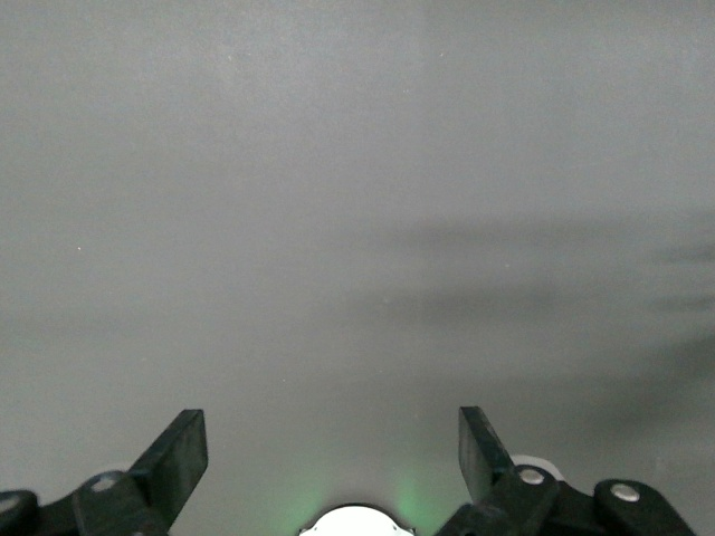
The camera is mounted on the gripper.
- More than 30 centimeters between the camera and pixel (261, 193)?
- yes
